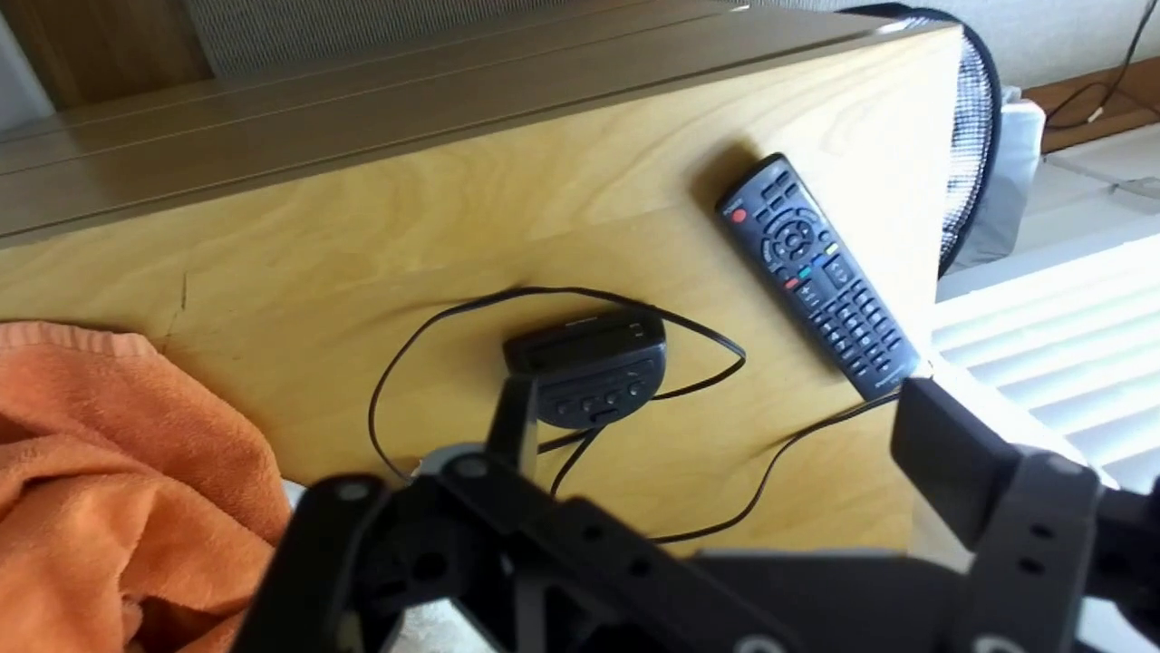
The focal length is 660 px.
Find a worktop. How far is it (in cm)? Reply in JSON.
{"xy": [300, 241], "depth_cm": 35.9}
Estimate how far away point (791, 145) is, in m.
0.400
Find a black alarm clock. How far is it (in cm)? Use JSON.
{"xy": [588, 355], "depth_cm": 40.0}
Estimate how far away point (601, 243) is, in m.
0.401
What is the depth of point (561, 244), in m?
0.396
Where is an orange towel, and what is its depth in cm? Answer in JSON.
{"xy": [137, 470], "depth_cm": 35.7}
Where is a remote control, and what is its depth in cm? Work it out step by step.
Position in the image: (819, 278)
Endpoints: (785, 306), (854, 259)
Size in the image = √((854 - 785)² + (306 - 259)²) = 83 px
Real size ≈ 5.1 cm
Distance from the camera = focal length · real size / size in the image = 660 · 5.1 / 83 = 40.6 cm
